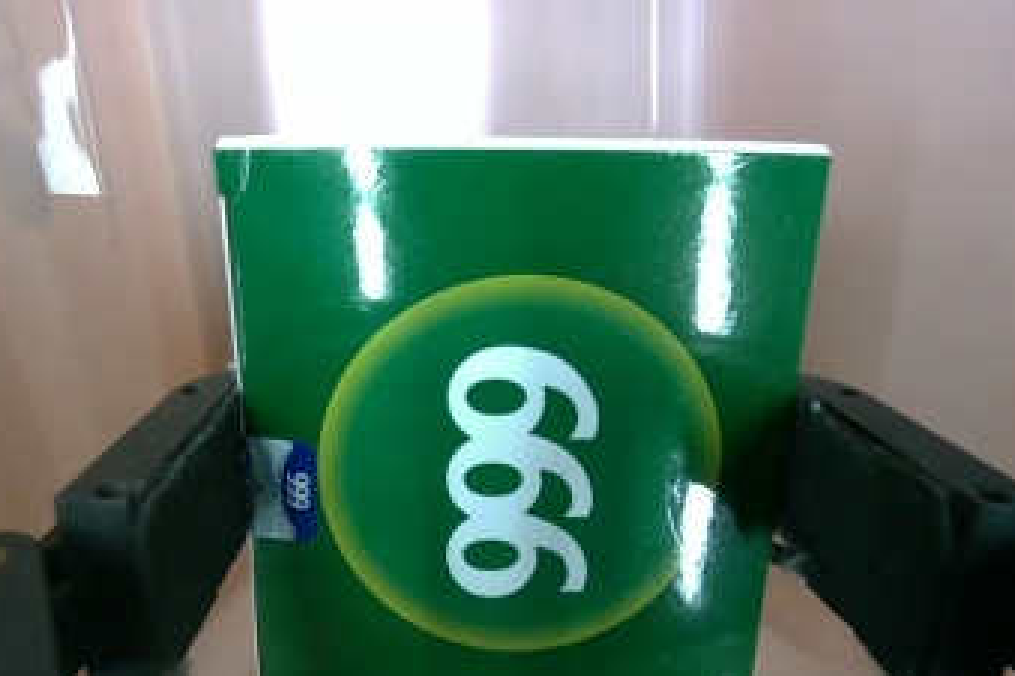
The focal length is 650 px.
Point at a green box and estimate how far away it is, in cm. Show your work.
Position in the image: (522, 300)
Edge pixels: (250, 427), (788, 427)
Span in pixels = 788 - 250 = 538 px
Physical span: about 7.1 cm
Distance from the camera = focal length * physical span / span in pixels = 650 * 7.1 / 538 = 8.6 cm
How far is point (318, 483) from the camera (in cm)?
8.7
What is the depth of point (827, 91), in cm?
17.8
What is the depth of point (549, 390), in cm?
8.2
